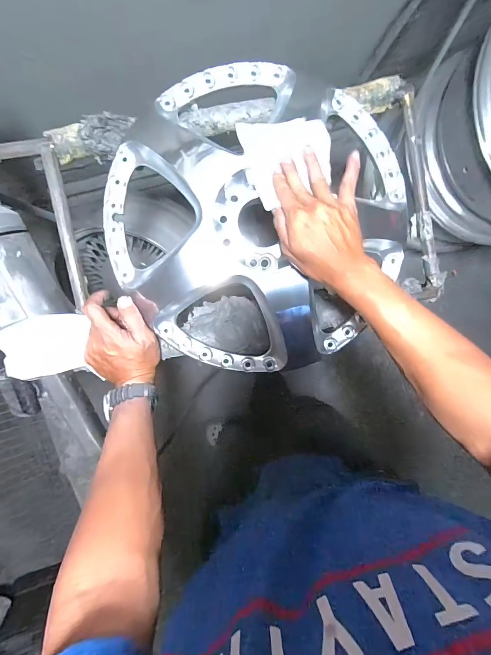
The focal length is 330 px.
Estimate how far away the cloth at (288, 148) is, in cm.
40.9
